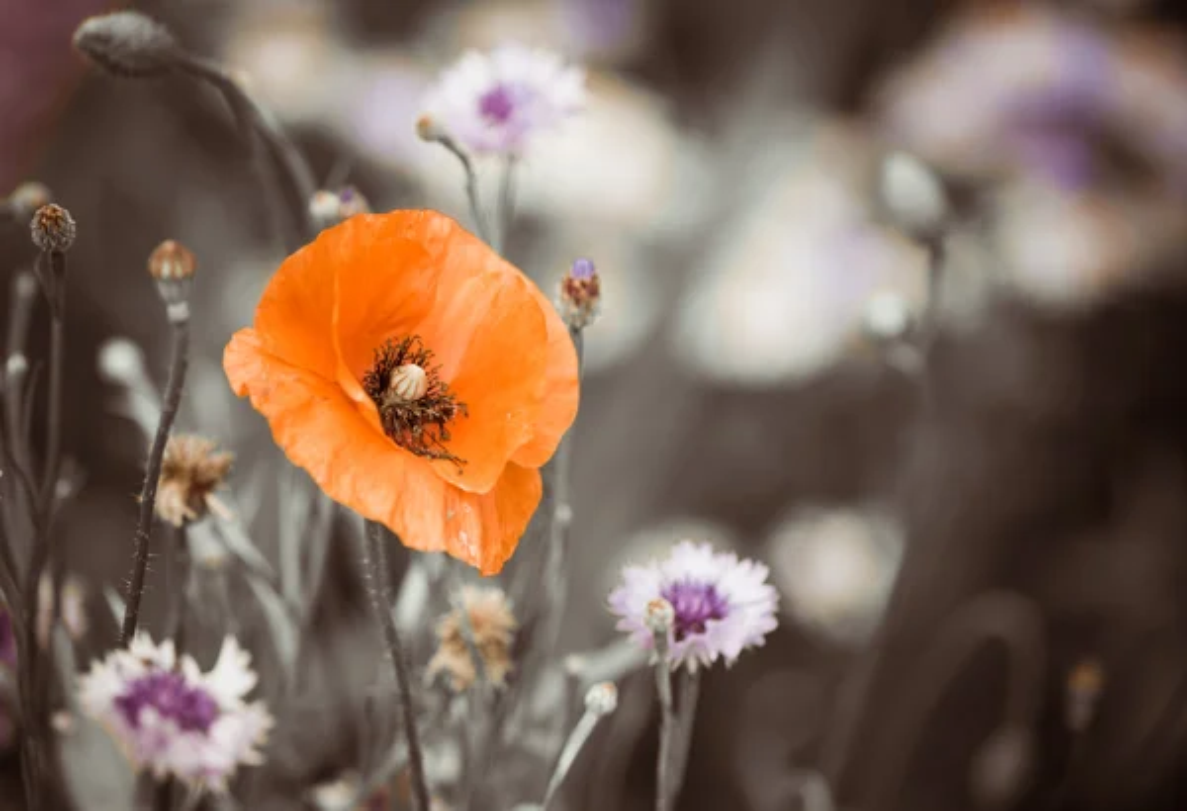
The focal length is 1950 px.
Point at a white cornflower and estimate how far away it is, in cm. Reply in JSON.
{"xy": [179, 711], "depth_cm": 32.5}
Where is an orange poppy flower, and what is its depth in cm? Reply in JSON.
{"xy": [414, 378], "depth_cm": 34.7}
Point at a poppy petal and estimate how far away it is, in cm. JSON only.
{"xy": [378, 463], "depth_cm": 31.9}
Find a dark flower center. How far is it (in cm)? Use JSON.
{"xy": [418, 412], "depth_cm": 36.4}
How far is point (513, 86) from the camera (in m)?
0.396
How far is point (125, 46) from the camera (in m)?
0.378
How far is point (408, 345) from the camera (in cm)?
36.1
